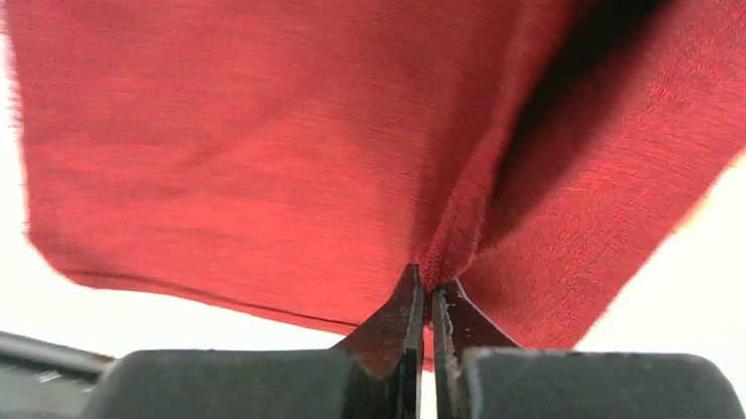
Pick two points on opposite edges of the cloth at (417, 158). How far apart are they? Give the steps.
Physical size ≈ 33.0 cm
Edge pixels: (24, 158), (730, 158)
Size in the image = 730 − 24 = 706 px
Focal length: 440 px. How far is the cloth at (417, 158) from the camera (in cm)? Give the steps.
Distance = focal length × physical size ÷ size in the image = 440 × 33.0 ÷ 706 = 20.6 cm
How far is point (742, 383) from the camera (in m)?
0.315
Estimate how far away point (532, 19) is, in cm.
17.5
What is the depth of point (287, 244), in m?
0.233
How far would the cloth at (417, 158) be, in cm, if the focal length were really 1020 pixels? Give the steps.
Distance = focal length × physical size ÷ size in the image = 1020 × 33.0 ÷ 706 = 47.7 cm
